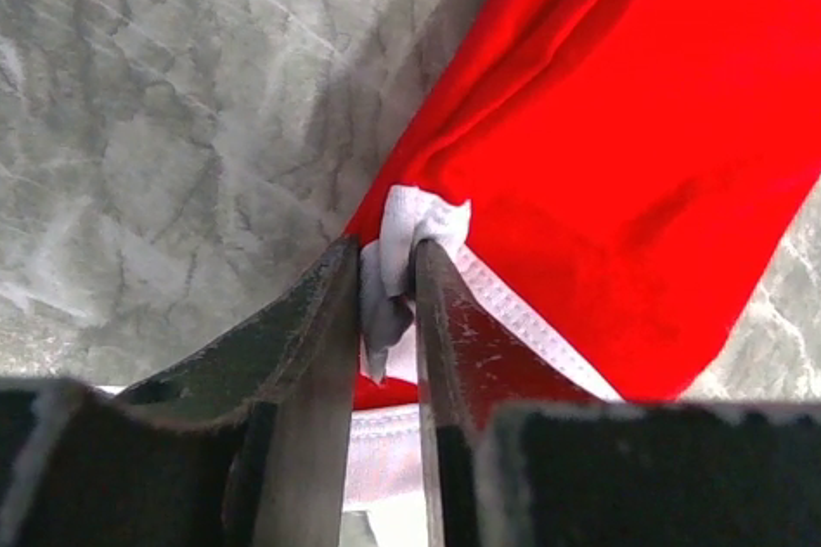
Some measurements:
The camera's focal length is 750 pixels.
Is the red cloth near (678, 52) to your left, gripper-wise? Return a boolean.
False

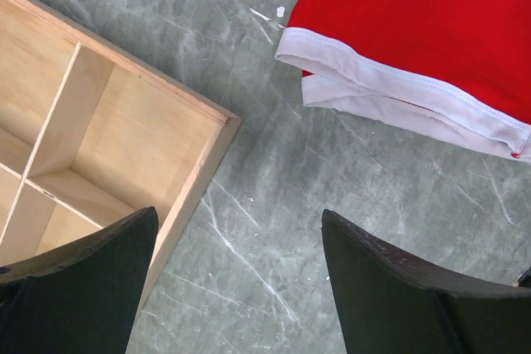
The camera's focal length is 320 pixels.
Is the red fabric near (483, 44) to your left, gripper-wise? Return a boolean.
False

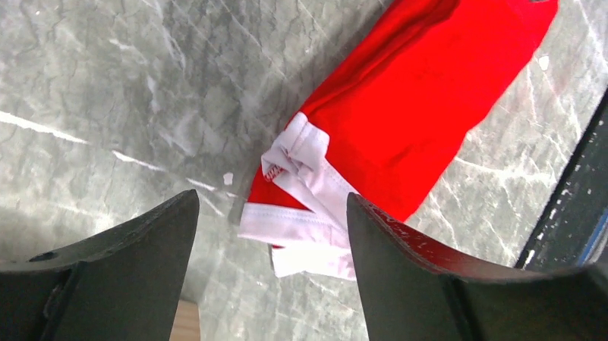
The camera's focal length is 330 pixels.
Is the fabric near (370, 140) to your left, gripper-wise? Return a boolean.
False

